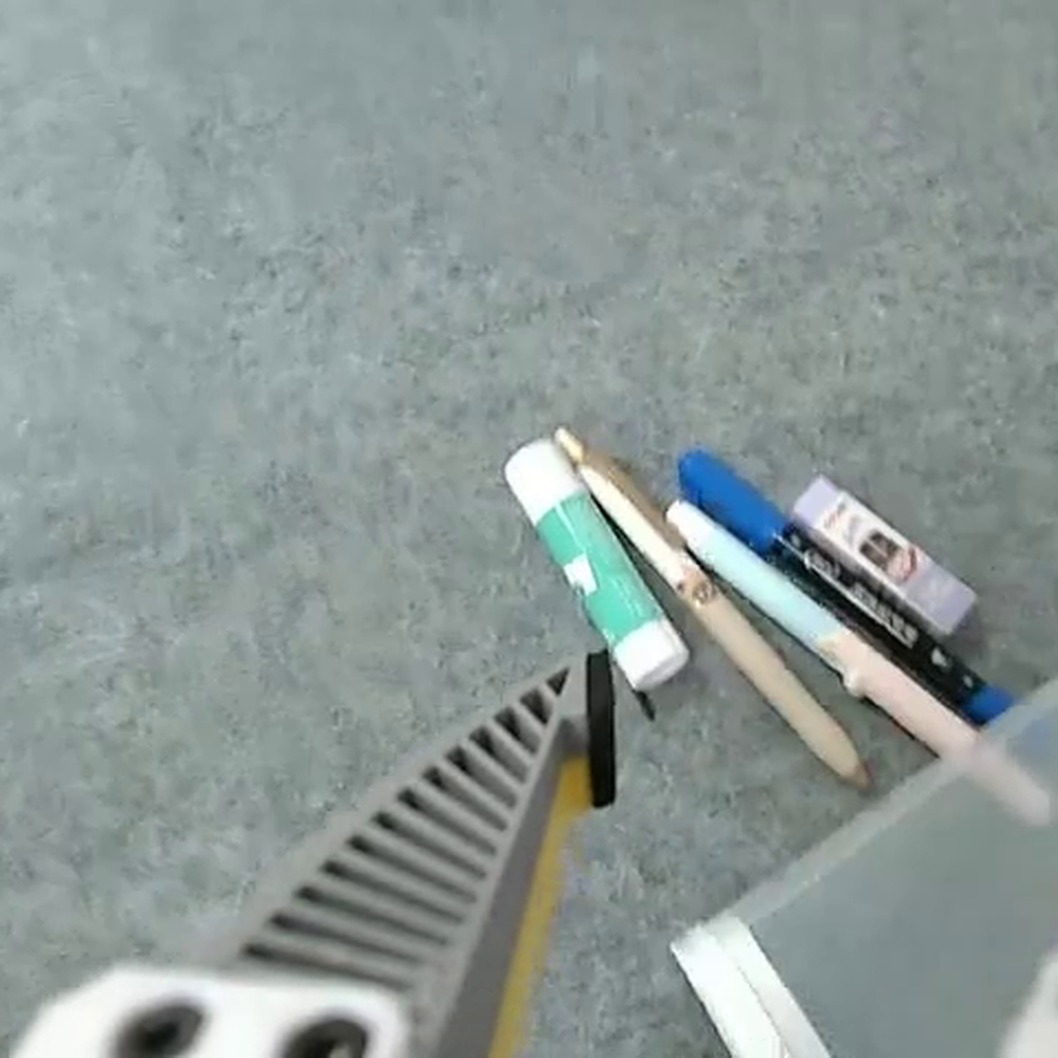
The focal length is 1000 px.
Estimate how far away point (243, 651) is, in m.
0.306
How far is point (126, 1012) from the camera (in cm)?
7.1
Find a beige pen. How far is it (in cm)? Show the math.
Pixel: (622, 501)
Endpoints: (560, 427), (866, 786)
Size in pixels = √((866 - 560)² + (786 - 427)²) = 472 px
Real size ≈ 14.9 cm
Depth = focal length · real size / size in pixels = 1000 · 14.9 / 472 = 31.6 cm
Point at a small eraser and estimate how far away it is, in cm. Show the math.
Pixel: (827, 512)
Endpoints: (802, 492), (964, 621)
Size in pixels = √((964 - 802)² + (621 - 492)²) = 207 px
Real size ≈ 6.3 cm
Depth = focal length · real size / size in pixels = 1000 · 6.3 / 207 = 30.4 cm
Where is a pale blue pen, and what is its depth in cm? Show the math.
Pixel: (871, 677)
Endpoints: (668, 512), (1046, 819)
Size in pixels = √((1046 - 668)² + (819 - 512)²) = 487 px
Real size ≈ 14.4 cm
Depth = focal length · real size / size in pixels = 1000 · 14.4 / 487 = 29.6 cm
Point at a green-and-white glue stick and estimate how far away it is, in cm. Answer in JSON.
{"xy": [646, 649], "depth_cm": 29.4}
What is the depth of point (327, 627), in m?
0.310
